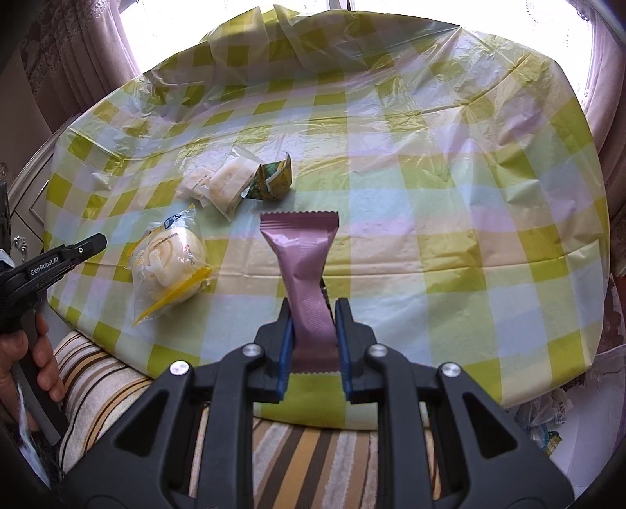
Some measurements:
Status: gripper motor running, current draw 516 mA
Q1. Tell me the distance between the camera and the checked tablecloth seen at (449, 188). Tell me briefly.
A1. Close to 8.4 inches.

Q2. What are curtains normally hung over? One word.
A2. Windows

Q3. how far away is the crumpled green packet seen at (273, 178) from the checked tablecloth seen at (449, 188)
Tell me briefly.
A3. Best guess: 6.8 inches.

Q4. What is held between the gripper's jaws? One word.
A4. Packet

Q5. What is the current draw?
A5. 516 mA

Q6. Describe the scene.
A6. A gripper holds a shiny pink wrapped packet over a table with a checked plastic cover. A few other packaged items lie on the table, with a striped fabric surface in front of it. Bright windows with curtains are behind, and a hand holds a black device at the left.

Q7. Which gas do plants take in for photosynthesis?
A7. Carbon dioxide

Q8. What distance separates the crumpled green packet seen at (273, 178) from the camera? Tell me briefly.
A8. It's about 8.1 inches away.

